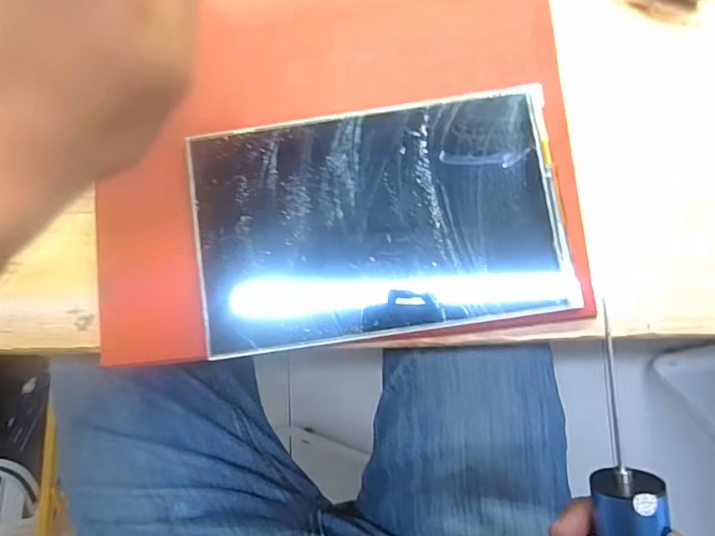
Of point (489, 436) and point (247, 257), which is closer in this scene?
point (247, 257)

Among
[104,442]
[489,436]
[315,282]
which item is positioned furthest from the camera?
[104,442]

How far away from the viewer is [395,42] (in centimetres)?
26.3

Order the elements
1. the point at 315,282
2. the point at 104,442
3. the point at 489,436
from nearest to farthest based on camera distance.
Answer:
the point at 315,282 → the point at 489,436 → the point at 104,442

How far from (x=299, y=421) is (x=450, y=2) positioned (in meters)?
0.826

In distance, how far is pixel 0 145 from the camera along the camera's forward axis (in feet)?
0.505

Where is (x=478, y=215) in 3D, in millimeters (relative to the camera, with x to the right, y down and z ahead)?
(61, -26, 248)

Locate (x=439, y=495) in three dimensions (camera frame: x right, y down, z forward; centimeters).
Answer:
(6.1, 17.0, 37.2)

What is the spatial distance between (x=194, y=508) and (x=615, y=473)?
1.082ft

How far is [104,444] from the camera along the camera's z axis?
42.7cm

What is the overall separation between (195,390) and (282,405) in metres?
0.512

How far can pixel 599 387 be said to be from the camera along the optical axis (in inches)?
35.72

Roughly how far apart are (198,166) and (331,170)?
0.225 feet

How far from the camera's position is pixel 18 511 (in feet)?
2.579

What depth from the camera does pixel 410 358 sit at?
1.296 ft

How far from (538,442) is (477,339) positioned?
0.528ft

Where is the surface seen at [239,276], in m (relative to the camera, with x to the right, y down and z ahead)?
(-0.059, 0.004, 0.250)

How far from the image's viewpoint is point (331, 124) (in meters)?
0.257

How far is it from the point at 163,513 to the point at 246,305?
26.3 cm

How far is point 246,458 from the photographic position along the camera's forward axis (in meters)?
0.453

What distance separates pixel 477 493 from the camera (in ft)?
1.175

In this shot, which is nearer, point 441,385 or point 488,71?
point 488,71

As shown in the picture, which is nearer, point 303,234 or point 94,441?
point 303,234
